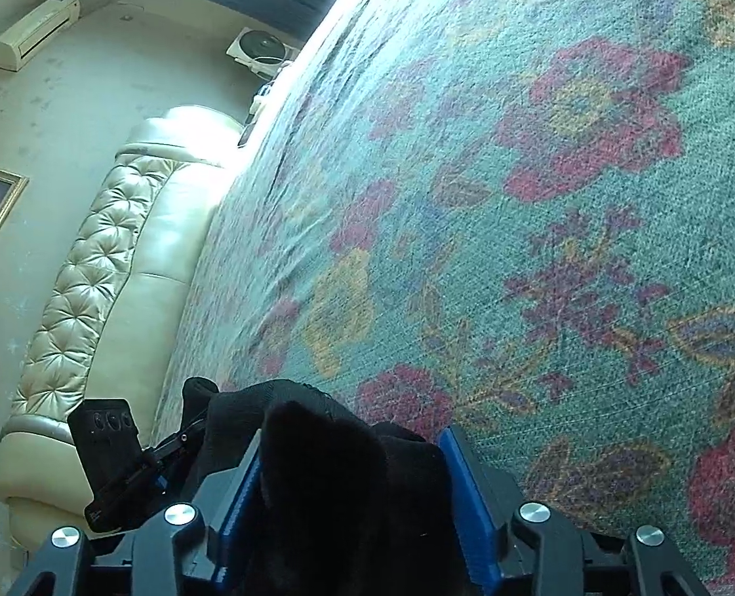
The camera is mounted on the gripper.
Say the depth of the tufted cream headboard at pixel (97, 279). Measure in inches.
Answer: 49.9 inches
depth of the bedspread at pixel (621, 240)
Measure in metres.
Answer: 0.094 metres
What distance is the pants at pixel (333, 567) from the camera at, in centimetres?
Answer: 8.9 centimetres
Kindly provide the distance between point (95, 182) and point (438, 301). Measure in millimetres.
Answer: 2122 millimetres
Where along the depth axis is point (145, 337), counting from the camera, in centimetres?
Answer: 121.8 centimetres
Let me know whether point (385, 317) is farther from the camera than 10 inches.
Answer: No
